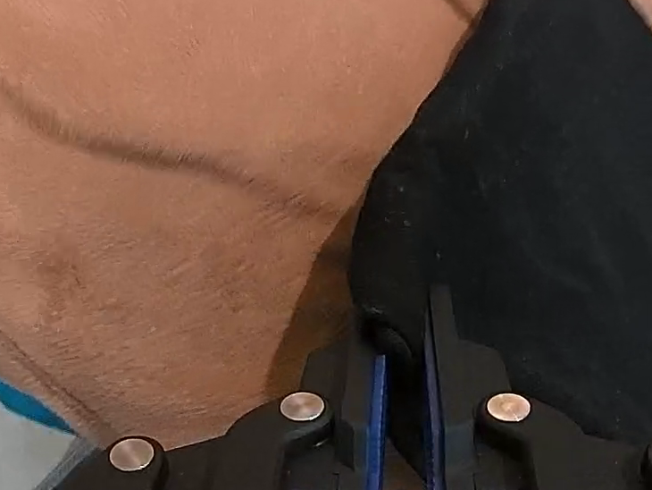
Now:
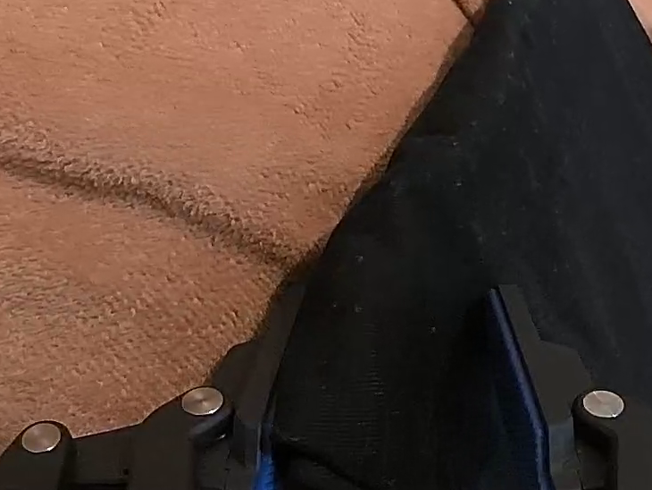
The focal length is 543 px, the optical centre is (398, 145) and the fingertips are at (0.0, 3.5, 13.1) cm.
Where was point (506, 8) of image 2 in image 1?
[502, 5]
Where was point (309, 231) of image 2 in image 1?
[335, 191]
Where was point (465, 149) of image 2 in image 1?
[461, 123]
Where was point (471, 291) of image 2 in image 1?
[482, 252]
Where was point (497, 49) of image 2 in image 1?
[496, 41]
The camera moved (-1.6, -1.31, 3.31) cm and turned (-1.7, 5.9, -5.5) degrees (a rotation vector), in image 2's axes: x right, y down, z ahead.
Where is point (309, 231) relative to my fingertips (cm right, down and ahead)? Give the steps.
In image 1: (335, 191)
Lens distortion: small
Without the rotation = (335, 191) rotated by (1.7, -5.9, 5.5) degrees = (274, 166)
Parallax in y = 166 - 231 = -65 px
Pixels from centre = 166 - 145 = 21 px
Depth = (focal length × move down - pixels from centre × move ahead) / parallax = (543 × (-1.31) - 21 × 3.31) / (-65) = (-711.33 - 69.51) / (-65) = -780.84 / (-65) = 12.0 cm
Right of the camera = (x - centre x) × depth / focal length = (309 - 398) × 12.0 / 543 = -2.0 cm
Down from the camera = (y - centre y) × depth / focal length = (231 - 145) × 12.0 / 543 = 1.9 cm
From the fingertips = (right, down, depth) - fingertips = (-2.0, 1.9, 12.0) - (0.0, 3.5, 13.1) = (-2.0, -1.6, -1.1) cm
Is that point where the fingertips would close? maybe
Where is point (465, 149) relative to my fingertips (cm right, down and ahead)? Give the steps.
In image 1: (461, 123)
Lens distortion: small
Without the rotation = (461, 123) rotated by (1.7, -5.9, 5.5) degrees = (408, 110)
Parallax in x = 408 - 465 = -57 px
Pixels from centre = 408 - 398 = 10 px
Depth = (focal length × move right - pixels from centre × move ahead) / parallax = (543 × (-1.6) - 10 × 3.31) / (-57) = (-868.8 - 33.1) / (-57) = -901.9 / (-57) = 15.8 cm
Right of the camera = (x - centre x) × depth / focal length = (465 - 398) × 15.8 / 543 = 1.9 cm
Down from the camera = (y - centre y) × depth / focal length = (149 - 145) × 15.8 / 543 = 0.1 cm
From the fingertips = (right, down, depth) - fingertips = (1.9, 0.1, 15.8) - (0.0, 3.5, 13.1) = (1.9, -3.4, 2.7) cm
Is that point where the fingertips would close? no
